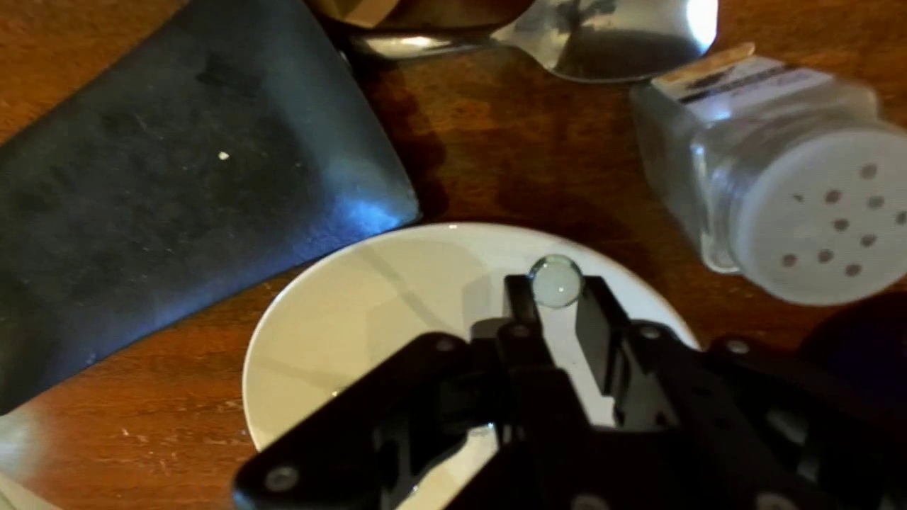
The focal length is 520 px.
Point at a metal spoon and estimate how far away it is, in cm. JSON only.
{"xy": [601, 36], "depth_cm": 16.9}
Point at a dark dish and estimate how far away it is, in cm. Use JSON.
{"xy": [176, 184], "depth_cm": 21.7}
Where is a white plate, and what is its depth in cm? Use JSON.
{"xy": [368, 248], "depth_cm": 20.6}
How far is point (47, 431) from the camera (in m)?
0.324
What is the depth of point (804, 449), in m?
0.106
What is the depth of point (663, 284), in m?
0.232
